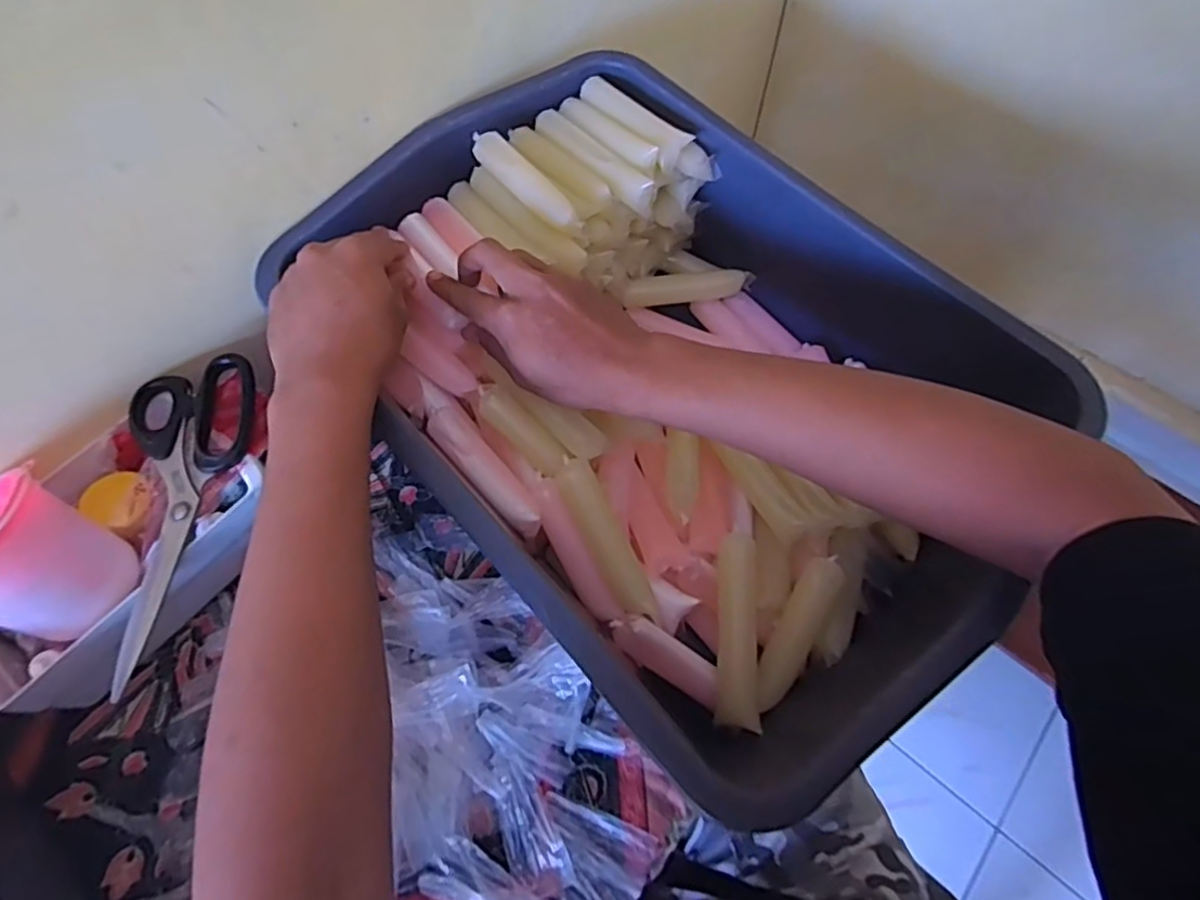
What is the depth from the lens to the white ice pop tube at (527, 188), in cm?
52.0
